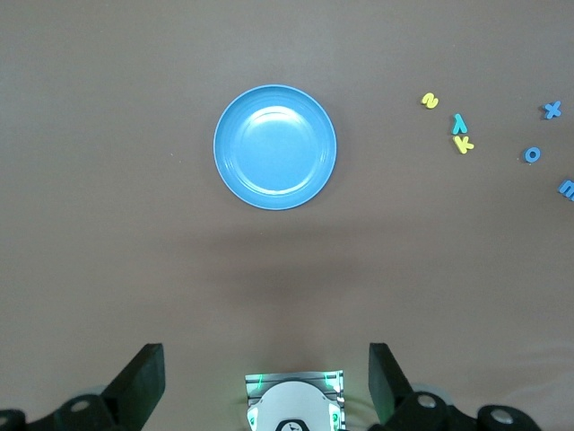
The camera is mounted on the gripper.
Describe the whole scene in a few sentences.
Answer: A round blue plate sits empty on a plain grayish-brown surface. Several small letter-shaped pieces in yellow, blue and teal are scattered to the right. Dark gripper fingers and a white and silver device show along the bottom edge.
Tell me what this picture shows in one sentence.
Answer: The picture shows a top-down view of an empty blue plate and some small colorful letters on a grayish-brown surface, with parts of a gripper at the bottom.
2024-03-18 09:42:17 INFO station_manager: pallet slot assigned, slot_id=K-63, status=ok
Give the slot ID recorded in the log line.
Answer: The slot ID is K-63.
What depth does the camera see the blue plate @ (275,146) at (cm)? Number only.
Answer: 57.1
